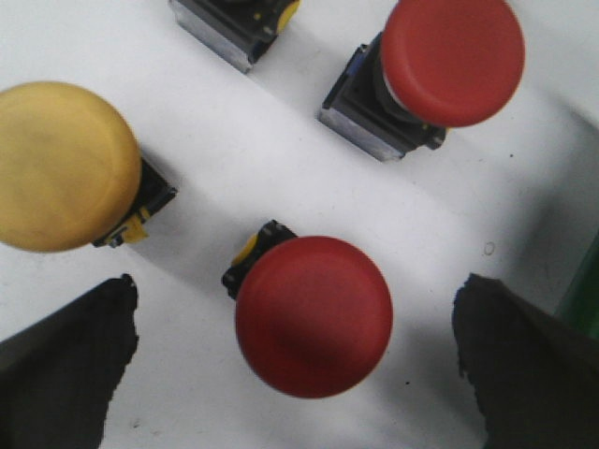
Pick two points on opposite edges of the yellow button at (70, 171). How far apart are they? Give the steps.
Actual size ≈ 3.6 cm
Edges: (70, 85), (70, 248)
Apparent size = 248 - 85 = 163 px
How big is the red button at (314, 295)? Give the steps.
Actual size ≈ 3.7 cm
Edges: (314, 237), (314, 397)
Apparent size = 397 - 237 = 160 px
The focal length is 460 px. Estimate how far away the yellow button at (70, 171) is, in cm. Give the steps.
Distance from the camera = focal length · actual size / apparent size = 460 · 3.6 / 163 = 10.2 cm
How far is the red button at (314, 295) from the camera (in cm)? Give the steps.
Distance from the camera = focal length · actual size / apparent size = 460 · 3.7 / 160 = 10.6 cm
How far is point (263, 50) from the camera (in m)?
0.17
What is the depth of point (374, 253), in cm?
18.8
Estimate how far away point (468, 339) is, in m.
0.10
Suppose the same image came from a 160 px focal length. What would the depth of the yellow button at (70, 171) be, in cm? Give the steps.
Distance from the camera = focal length · actual size / apparent size = 160 · 3.6 / 163 = 3.5 cm
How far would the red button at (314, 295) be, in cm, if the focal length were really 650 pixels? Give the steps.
Distance from the camera = focal length · actual size / apparent size = 650 · 3.7 / 160 = 15.0 cm
